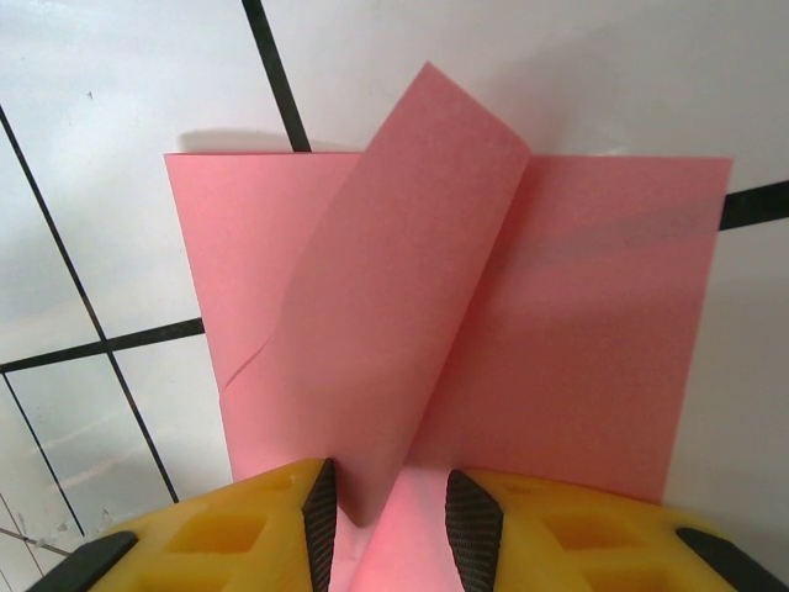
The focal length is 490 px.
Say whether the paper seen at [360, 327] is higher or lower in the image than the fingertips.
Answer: higher
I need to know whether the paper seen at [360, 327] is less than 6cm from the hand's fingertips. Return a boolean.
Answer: true
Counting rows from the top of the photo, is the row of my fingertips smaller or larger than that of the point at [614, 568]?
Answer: smaller
